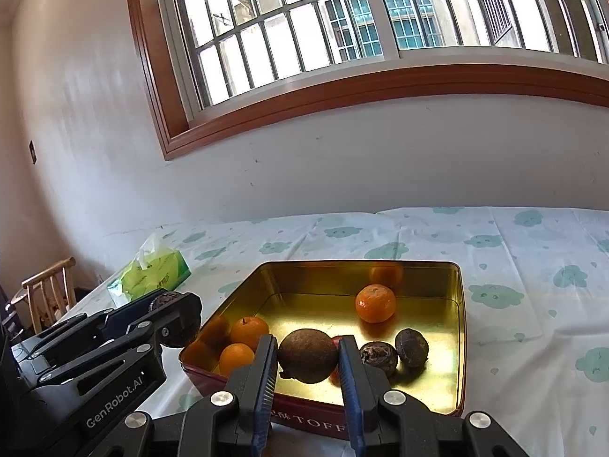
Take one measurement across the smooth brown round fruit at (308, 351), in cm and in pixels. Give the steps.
Physical size ≈ 2.3 cm
Edges: (308, 328), (308, 384)
Size in pixels = 384 − 328 = 56 px
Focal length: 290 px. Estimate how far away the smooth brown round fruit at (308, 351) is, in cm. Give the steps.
Depth = focal length × physical size / size in pixels = 290 × 2.3 / 56 = 11.9 cm
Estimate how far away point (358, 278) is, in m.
0.32
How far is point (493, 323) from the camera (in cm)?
24.2
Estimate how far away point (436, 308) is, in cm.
28.4
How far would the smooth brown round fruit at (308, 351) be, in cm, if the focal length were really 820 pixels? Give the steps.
Depth = focal length × physical size / size in pixels = 820 × 2.3 / 56 = 33.7 cm
